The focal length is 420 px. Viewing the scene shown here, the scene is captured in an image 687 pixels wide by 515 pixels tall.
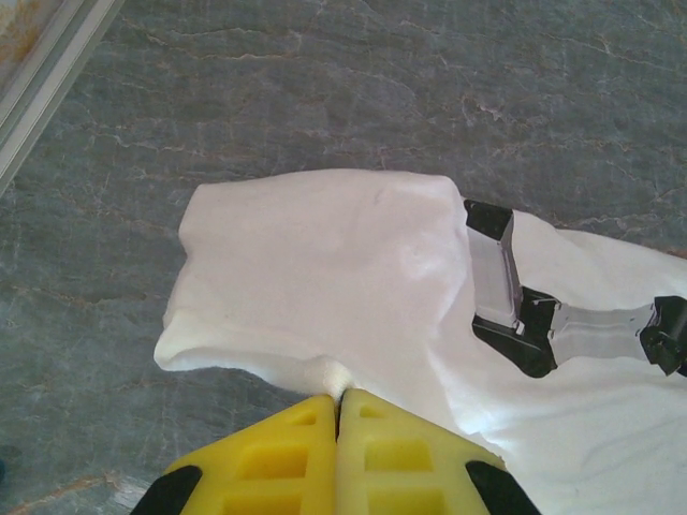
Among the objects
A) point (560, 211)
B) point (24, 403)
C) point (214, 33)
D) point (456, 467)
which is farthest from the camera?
point (560, 211)

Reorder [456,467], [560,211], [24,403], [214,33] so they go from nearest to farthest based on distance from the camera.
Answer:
[456,467] → [24,403] → [214,33] → [560,211]

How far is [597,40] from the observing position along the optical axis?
1.253 ft

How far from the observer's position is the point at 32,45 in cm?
33.3

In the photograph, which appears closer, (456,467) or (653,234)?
(456,467)

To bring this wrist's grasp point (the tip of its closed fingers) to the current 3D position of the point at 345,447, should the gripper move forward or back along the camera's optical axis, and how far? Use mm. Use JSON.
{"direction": "back", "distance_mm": 27}

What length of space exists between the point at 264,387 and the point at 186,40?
26.3 cm

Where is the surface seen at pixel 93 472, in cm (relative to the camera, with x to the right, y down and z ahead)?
(-15.7, 13.8, 26.8)

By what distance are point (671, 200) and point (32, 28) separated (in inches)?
21.90

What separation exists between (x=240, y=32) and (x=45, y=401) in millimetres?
294

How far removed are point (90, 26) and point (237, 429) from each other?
1.017ft

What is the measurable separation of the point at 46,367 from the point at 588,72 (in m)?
0.489

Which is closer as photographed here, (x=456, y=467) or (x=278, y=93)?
(x=456, y=467)

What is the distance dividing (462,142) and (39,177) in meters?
0.313

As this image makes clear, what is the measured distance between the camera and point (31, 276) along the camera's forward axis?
276 millimetres

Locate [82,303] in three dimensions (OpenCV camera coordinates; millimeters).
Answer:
(-171, 30, 280)

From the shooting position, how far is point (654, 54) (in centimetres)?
39.1

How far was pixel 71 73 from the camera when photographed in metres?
0.299

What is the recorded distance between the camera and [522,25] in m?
0.369

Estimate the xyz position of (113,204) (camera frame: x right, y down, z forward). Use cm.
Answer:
(-15.6, -3.8, 29.1)

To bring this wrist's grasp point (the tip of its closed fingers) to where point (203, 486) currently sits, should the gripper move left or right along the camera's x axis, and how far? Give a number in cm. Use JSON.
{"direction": "left", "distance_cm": 2.0}

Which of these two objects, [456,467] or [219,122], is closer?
[456,467]

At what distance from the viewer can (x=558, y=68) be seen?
37.1cm

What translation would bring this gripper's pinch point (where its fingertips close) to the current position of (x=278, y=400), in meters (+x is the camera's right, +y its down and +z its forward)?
(-0.043, 0.065, 0.200)

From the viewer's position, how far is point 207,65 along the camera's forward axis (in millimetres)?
315

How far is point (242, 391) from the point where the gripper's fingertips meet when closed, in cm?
21.6

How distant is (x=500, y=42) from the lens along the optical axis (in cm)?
36.3
